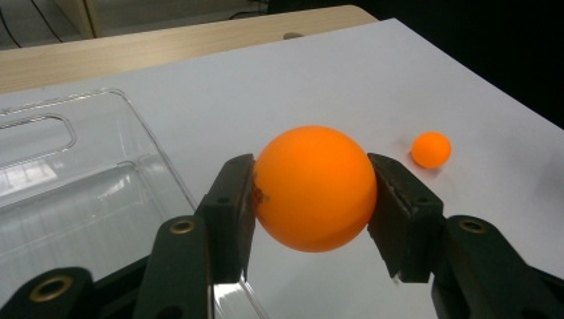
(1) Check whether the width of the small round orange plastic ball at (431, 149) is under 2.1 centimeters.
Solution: No.
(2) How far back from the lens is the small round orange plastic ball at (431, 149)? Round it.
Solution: Roughly 30 centimeters.
